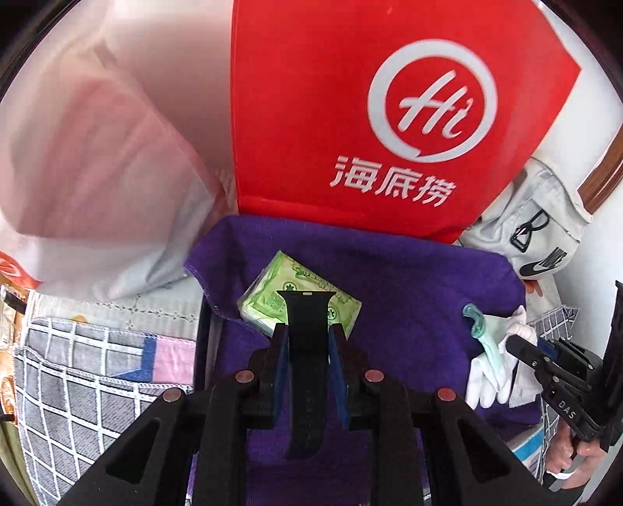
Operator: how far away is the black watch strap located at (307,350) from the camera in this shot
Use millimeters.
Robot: About 114mm.
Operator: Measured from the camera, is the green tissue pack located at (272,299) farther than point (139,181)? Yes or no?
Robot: Yes
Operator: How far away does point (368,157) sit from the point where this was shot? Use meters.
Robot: Point (368,157) sits about 0.135m away.
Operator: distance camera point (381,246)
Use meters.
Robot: Roughly 0.199m from the viewpoint.
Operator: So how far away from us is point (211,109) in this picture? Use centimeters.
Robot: I'd estimate 17.5cm.
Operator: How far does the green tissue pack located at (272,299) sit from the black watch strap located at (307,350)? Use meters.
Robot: They're about 0.051m apart.
